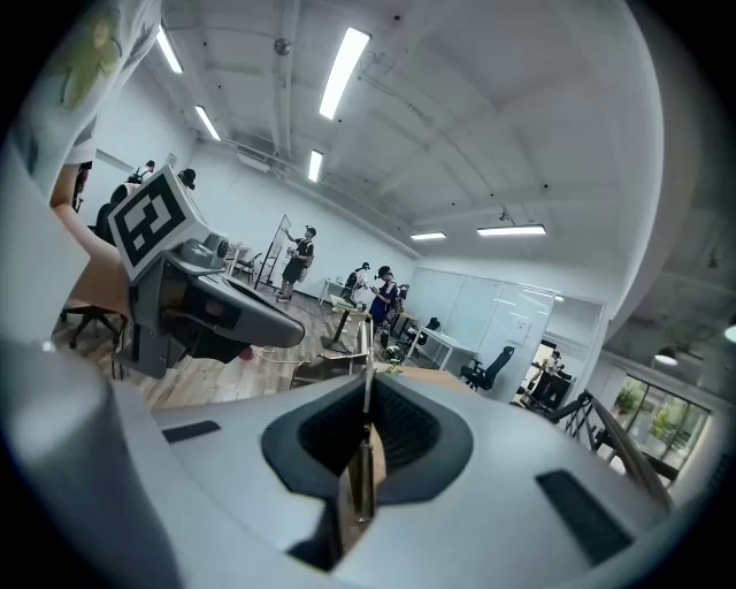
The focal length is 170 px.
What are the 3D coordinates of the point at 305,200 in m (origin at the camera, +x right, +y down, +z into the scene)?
(-1.920, -2.547, 4.378)

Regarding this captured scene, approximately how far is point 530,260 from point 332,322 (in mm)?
4328

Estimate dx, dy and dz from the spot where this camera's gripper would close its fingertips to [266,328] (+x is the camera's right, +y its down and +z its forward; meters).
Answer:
(-0.083, -0.021, 0.023)

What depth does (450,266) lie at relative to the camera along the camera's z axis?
15.165 ft

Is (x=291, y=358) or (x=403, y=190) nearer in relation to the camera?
(x=291, y=358)

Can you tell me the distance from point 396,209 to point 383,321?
12.784ft

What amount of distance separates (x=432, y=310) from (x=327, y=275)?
3.175m

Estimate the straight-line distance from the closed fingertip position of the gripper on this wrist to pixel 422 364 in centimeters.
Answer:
392.5

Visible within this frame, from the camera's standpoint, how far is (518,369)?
7.669 ft

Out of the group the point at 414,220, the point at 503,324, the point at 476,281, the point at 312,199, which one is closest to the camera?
the point at 503,324

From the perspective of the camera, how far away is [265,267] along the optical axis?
399.5 centimetres

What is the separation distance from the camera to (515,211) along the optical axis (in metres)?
2.519

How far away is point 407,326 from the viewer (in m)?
4.777

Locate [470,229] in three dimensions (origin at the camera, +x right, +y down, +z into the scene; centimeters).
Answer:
(249.8, -155.8, 392.2)

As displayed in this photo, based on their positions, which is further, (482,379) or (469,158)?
(482,379)

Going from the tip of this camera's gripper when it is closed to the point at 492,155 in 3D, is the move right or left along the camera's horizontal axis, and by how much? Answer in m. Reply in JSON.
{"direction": "right", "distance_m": 1.758}

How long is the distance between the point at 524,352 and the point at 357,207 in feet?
17.347

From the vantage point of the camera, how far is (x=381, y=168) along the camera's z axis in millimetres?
3385

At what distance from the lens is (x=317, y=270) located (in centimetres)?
481.6

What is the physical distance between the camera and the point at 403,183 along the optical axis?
3.637 meters

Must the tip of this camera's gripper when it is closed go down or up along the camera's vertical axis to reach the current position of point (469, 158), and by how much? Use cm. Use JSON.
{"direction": "up", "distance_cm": 211.6}

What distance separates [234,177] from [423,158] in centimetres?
484.6

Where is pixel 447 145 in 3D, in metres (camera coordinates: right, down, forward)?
(1.212, -2.351, 2.168)

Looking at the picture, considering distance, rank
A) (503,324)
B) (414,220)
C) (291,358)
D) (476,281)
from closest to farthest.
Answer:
(291,358) → (503,324) → (476,281) → (414,220)

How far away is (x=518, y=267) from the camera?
115.22 inches

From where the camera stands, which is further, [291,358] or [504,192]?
[504,192]

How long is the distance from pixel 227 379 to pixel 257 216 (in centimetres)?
436.4
